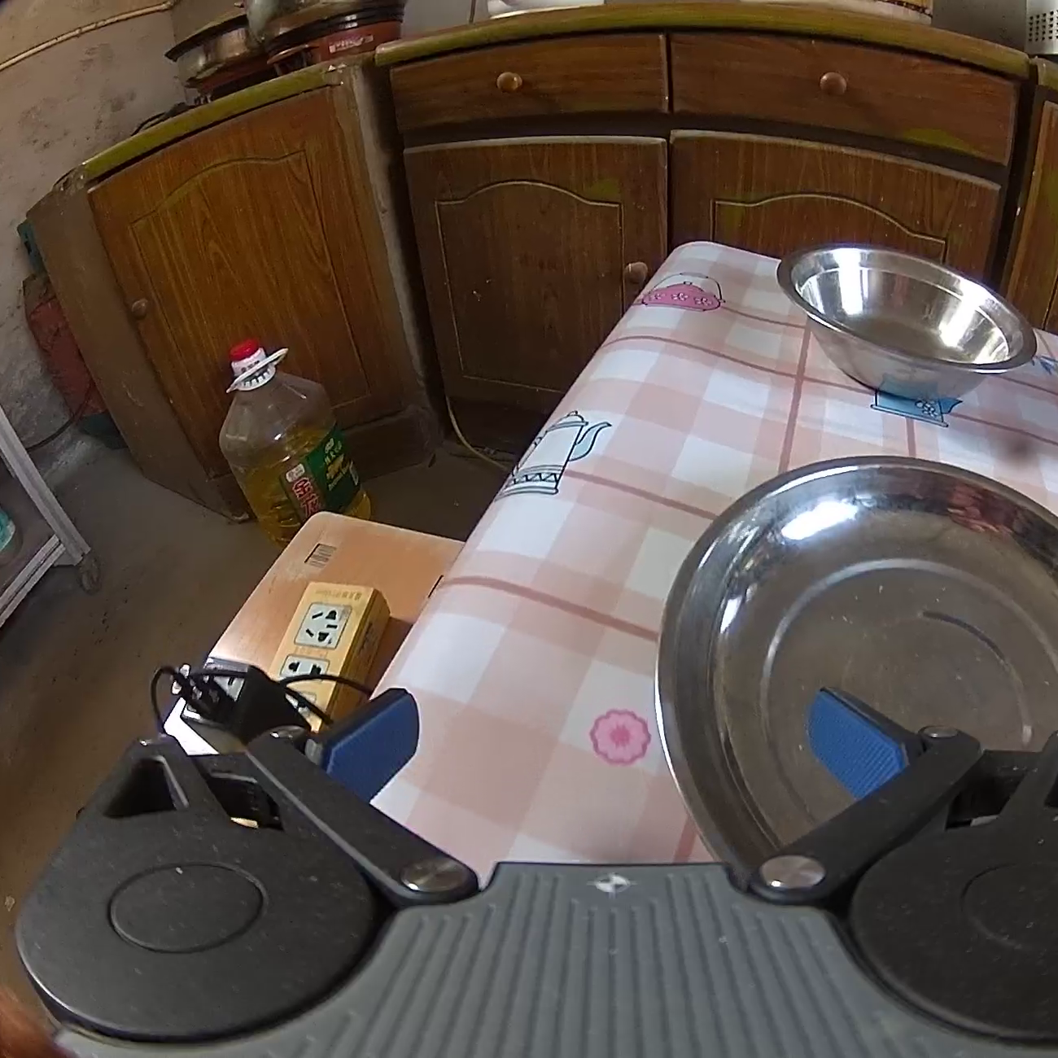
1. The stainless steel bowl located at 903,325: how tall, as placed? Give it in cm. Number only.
4.5
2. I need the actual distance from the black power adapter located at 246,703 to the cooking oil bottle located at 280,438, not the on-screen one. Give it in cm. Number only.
58.0
